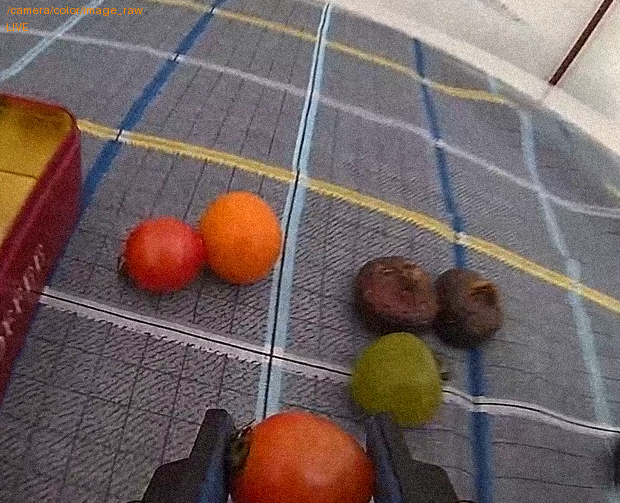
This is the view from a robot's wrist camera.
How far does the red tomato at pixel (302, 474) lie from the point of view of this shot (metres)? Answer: ~0.095 metres
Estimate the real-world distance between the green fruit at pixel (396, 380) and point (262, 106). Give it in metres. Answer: ~0.211 metres
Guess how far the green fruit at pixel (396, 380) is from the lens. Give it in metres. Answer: ~0.172 metres
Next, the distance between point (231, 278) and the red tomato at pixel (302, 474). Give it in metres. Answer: ~0.114 metres
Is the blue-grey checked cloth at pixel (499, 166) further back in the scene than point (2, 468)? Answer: Yes
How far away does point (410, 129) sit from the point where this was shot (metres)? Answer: ~0.354 metres
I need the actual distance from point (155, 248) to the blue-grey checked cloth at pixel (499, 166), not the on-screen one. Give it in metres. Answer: ~0.300 metres
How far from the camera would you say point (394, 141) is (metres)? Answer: ~0.335 metres
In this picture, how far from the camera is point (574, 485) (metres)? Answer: ~0.196 metres
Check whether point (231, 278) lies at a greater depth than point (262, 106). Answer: No
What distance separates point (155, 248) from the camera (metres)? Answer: ~0.176 metres
